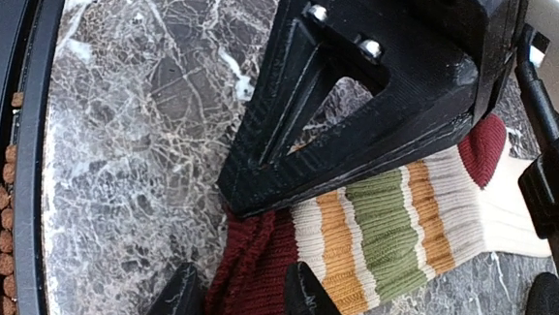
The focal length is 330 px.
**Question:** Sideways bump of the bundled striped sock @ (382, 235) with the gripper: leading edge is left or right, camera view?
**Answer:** right

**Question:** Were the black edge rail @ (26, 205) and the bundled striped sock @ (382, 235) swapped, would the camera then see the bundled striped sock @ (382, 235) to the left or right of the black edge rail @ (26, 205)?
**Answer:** left

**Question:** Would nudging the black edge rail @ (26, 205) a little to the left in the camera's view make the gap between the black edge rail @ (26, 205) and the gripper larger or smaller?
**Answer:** larger

